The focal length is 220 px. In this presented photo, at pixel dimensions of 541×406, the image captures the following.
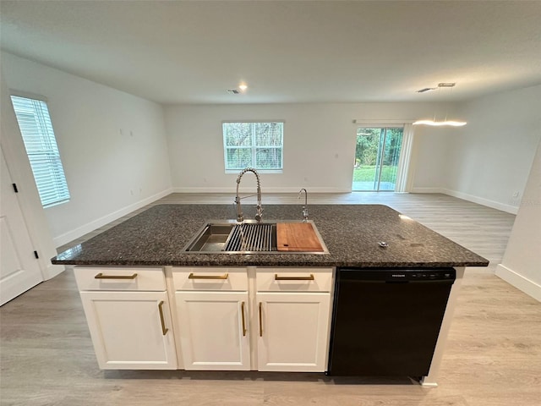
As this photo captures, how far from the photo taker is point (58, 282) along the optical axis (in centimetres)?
240

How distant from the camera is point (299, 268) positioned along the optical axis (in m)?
1.16

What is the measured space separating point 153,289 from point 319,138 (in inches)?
232

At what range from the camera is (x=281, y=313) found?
1.23 metres

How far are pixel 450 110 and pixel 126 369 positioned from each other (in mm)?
8097

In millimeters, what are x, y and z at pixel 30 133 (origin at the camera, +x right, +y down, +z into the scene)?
(-3078, -896, 2830)

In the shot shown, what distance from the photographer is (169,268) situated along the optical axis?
1167mm

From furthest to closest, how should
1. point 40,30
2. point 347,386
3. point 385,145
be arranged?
point 385,145 > point 40,30 > point 347,386

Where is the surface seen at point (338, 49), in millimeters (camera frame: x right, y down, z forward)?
(755, -1701, 2443)

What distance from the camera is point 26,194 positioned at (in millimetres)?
2211

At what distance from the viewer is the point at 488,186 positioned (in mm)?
5062

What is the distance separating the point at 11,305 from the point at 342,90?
552cm

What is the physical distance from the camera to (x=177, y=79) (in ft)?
11.9

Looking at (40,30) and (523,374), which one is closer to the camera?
(523,374)

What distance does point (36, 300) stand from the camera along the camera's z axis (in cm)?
212

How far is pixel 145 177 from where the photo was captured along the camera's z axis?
5418 millimetres

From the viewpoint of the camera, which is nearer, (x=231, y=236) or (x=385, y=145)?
(x=231, y=236)

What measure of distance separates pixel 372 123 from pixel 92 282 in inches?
262

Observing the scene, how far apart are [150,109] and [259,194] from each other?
17.9ft

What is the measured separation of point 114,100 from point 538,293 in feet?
21.9

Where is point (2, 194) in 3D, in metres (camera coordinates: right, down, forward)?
(-2.48, -0.07, 2.04)

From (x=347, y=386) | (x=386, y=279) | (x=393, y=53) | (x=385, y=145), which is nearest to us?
(x=386, y=279)
